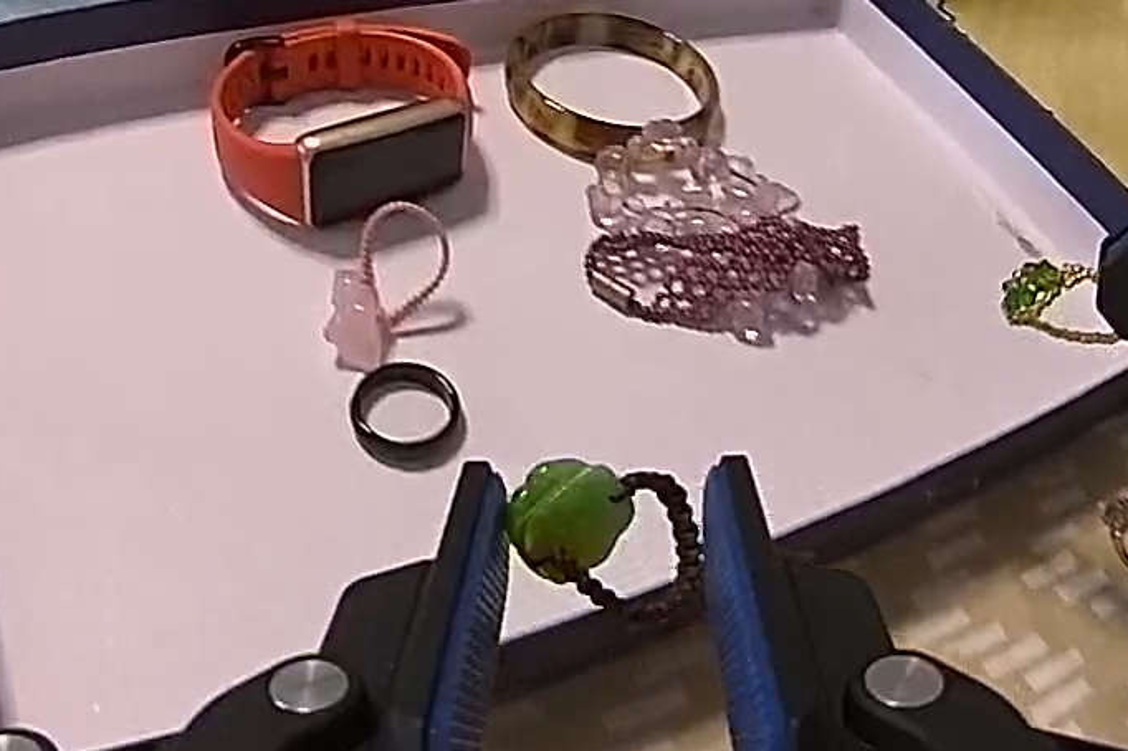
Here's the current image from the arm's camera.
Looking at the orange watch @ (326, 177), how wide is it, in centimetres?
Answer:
About 6.1 centimetres
